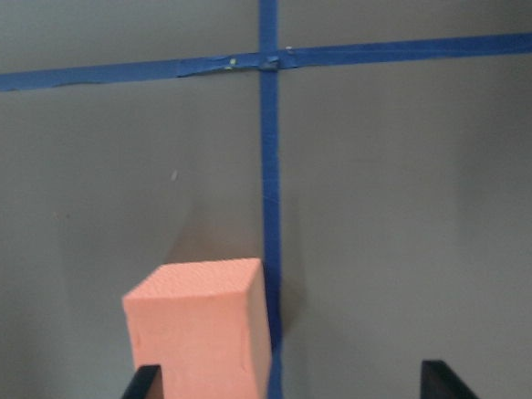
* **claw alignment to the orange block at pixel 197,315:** 39 mm left; 11 mm up
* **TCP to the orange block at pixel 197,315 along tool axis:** 33 mm
